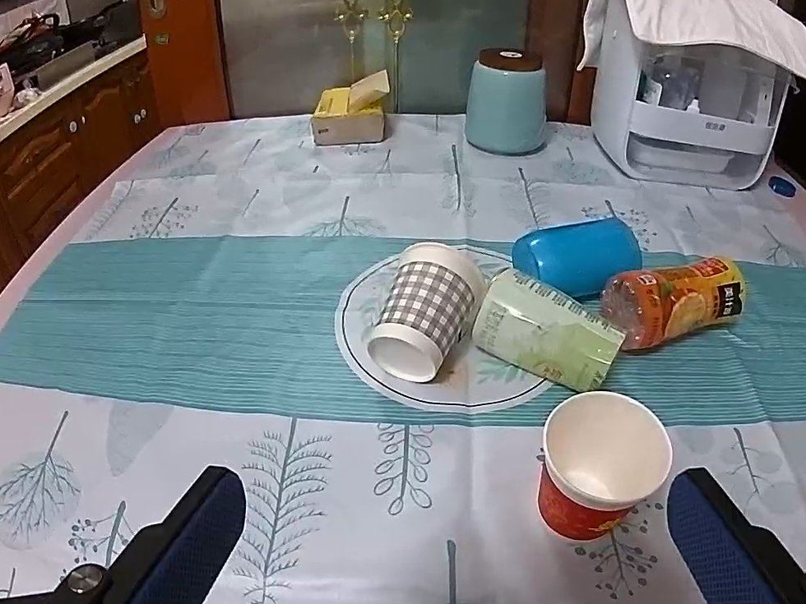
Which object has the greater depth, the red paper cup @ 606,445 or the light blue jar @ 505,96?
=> The light blue jar
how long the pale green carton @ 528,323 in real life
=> 9.9 cm
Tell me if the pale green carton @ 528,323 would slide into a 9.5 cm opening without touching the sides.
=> Yep
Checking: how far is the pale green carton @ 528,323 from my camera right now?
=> 34.9 cm
